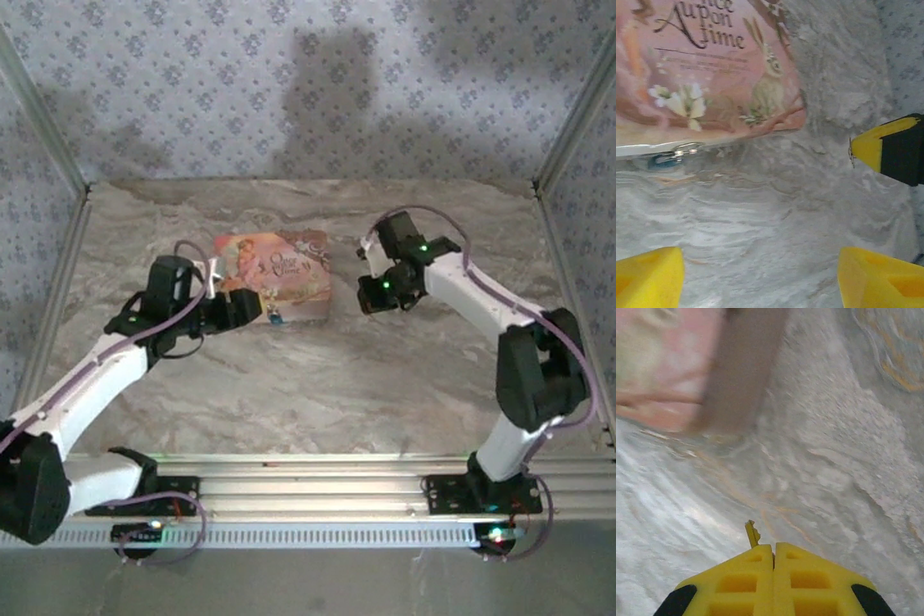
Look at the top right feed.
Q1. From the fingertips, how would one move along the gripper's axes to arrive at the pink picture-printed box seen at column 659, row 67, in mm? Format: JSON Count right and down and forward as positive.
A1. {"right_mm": -60, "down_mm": -55, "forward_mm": 96}

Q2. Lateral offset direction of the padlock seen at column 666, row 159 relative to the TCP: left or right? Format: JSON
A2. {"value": "left"}

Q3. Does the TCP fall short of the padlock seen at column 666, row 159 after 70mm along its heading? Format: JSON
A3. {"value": true}

